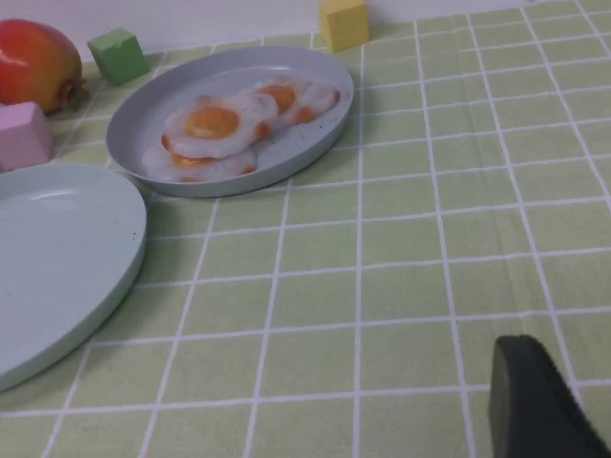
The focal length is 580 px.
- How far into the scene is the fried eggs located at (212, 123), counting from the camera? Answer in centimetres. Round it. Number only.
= 42
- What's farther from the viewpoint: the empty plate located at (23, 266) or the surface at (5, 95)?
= surface at (5, 95)
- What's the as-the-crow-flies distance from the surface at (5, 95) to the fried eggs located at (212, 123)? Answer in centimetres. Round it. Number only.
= 19
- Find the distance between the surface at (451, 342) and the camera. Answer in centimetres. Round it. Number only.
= 27
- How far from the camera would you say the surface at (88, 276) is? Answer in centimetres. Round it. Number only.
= 36
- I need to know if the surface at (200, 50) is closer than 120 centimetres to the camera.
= yes
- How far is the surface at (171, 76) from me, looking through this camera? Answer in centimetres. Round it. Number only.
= 50
